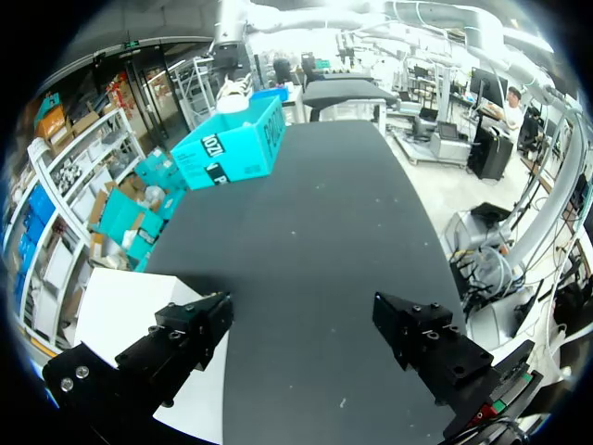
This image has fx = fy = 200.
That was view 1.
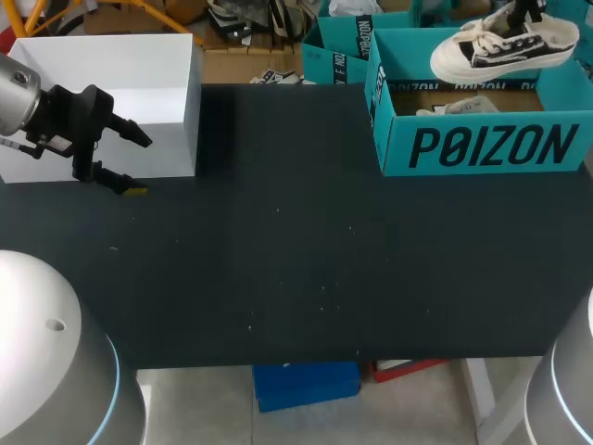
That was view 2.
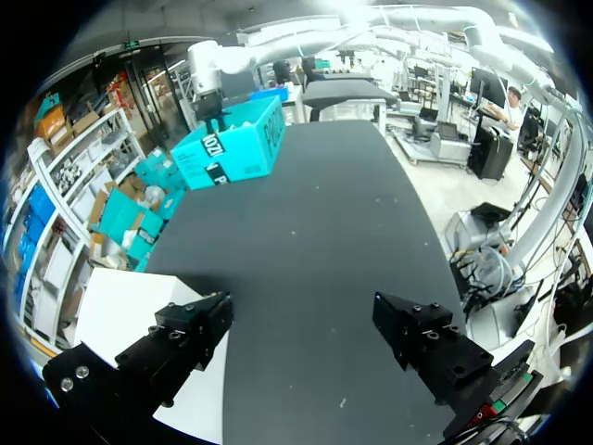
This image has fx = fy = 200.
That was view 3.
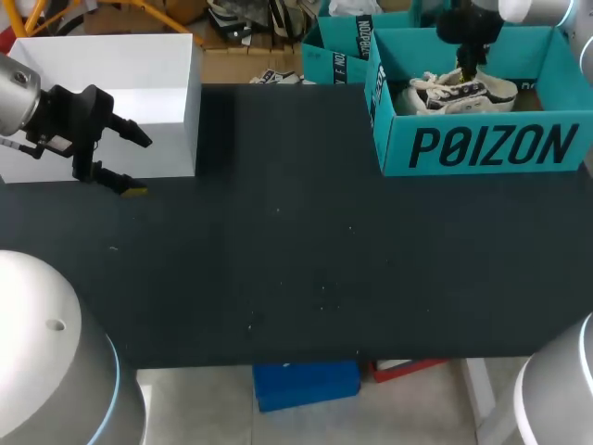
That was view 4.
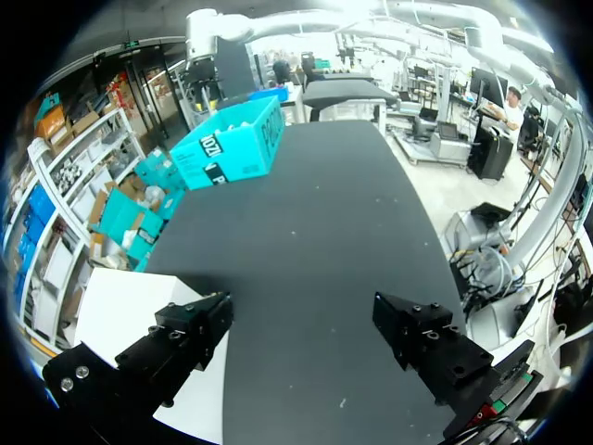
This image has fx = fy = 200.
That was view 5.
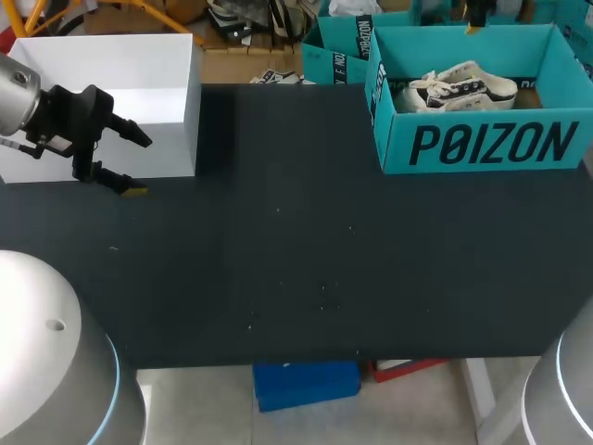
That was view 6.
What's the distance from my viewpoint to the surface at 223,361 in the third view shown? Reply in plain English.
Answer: About 9 inches from the camera.
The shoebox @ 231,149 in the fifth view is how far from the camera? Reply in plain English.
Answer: It's roughly 18 inches from the lens.
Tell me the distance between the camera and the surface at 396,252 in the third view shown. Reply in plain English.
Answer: About 12 inches.
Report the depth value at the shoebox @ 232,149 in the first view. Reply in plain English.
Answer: Around 18 inches.
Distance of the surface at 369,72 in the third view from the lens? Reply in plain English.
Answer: The depth is 119 inches.
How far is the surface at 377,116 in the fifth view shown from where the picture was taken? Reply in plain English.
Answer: Approximately 50 inches.
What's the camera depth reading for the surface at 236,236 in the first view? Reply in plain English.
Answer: I'd estimate 16 inches.
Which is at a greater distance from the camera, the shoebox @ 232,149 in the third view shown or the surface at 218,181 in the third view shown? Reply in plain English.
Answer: The surface at 218,181 in the third view shown is the farther one.
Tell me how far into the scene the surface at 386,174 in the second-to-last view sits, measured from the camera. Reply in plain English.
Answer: The surface at 386,174 in the second-to-last view sits about 18 inches away.
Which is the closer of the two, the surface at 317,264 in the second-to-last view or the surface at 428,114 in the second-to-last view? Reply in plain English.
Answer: The surface at 317,264 in the second-to-last view, by the look of it.
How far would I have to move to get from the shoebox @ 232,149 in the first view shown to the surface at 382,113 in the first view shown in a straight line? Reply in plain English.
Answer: roughly 49 inches
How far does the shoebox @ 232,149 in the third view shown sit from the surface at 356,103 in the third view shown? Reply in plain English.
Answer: Roughly 44 inches.
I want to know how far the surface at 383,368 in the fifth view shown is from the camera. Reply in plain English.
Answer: It's 8 inches away.
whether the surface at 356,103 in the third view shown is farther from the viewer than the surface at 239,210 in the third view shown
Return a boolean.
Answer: true
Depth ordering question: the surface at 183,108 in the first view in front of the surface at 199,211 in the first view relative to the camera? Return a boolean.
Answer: false
